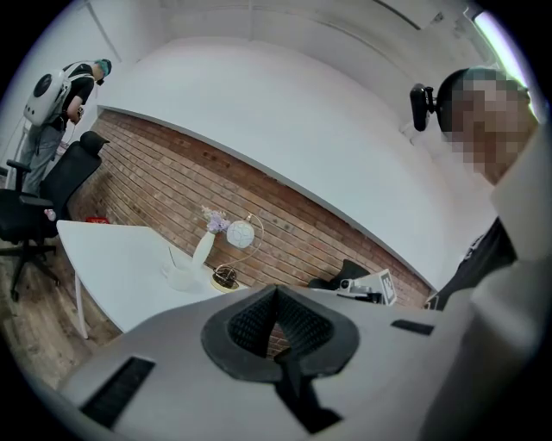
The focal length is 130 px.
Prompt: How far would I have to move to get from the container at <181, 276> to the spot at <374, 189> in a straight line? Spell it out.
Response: one thousand two hundred sixteen millimetres

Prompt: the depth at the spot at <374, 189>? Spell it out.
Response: eight hundred three millimetres

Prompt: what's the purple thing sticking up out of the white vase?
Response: flowers

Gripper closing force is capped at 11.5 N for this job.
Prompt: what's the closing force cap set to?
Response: 11.5 N

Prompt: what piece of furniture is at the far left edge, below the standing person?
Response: It's a black office chair.

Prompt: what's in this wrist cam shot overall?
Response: A tilted fisheye view of a room with a white table holding a vase of flowers and a lamp-like ornament, a brick-pattern wall, an office chair, two people, and the gripper in the foreground.

